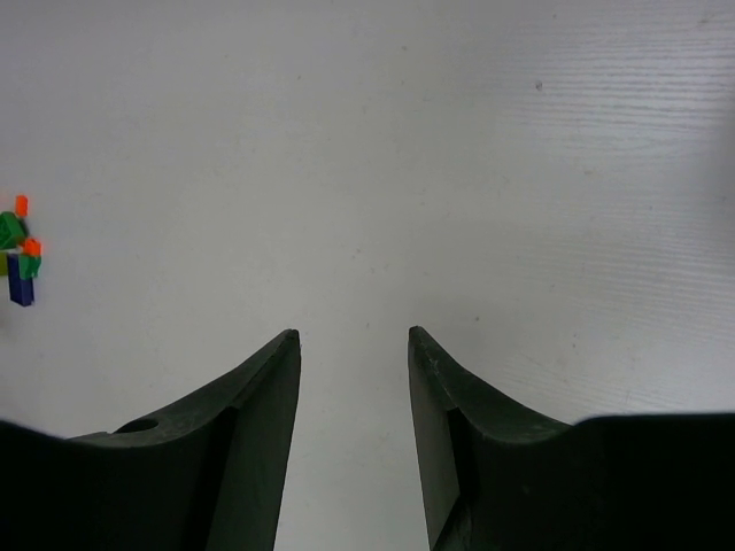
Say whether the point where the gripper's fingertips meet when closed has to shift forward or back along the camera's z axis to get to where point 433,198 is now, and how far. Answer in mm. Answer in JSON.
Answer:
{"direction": "forward", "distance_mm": 163}

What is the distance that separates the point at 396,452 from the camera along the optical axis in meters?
0.367

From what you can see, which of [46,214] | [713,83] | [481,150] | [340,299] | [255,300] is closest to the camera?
[713,83]

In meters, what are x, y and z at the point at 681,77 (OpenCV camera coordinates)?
(0.166, -0.107, 0.238)

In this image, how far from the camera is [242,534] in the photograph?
0.080 m

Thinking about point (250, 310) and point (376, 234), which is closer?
point (376, 234)

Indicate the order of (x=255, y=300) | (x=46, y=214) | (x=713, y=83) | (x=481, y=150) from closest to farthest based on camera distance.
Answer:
(x=713, y=83) < (x=481, y=150) < (x=255, y=300) < (x=46, y=214)

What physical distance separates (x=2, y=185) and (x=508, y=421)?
2.285ft

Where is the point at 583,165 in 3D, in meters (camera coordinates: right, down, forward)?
(0.127, -0.067, 0.267)

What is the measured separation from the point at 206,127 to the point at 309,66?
115 mm

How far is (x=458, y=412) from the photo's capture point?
0.080m

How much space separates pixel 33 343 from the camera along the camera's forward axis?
60.2 centimetres

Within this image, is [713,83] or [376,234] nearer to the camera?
[713,83]

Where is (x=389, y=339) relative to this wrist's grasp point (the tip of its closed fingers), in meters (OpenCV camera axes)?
(0.021, 0.027, 0.200)

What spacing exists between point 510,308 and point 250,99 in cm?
25.8

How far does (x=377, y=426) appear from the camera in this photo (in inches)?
14.59

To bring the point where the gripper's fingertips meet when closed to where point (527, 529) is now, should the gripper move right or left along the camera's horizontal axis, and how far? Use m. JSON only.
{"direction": "right", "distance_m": 0.022}

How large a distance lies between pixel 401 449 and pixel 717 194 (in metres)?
0.273

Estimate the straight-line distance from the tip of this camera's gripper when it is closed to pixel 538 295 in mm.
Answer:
184

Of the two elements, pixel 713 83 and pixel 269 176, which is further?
pixel 269 176

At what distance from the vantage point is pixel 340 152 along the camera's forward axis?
1.107 ft

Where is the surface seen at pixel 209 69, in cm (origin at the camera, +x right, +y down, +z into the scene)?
(-13.4, -17.6, 37.7)

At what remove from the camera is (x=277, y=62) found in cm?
34.6

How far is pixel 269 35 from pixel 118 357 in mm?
390

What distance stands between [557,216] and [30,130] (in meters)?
0.567

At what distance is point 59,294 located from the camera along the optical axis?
21.65 inches

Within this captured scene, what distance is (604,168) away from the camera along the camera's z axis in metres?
0.262
